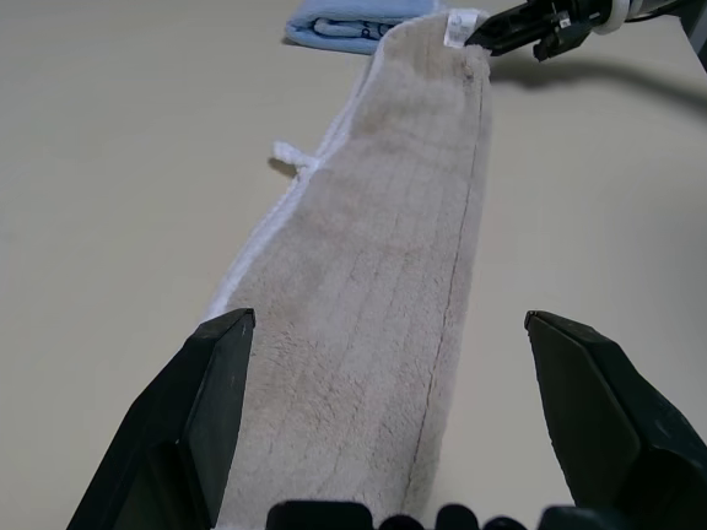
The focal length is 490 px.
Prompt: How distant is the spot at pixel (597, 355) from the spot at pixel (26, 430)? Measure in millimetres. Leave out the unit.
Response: 218

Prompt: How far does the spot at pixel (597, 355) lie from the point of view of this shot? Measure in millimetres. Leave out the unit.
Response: 92

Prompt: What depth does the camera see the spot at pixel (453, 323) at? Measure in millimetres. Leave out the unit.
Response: 248

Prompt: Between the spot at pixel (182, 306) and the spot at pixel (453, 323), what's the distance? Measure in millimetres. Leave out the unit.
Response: 141

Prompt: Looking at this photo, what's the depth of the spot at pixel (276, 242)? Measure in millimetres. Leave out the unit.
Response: 271

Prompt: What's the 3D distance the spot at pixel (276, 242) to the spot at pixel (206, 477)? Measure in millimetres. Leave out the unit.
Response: 196

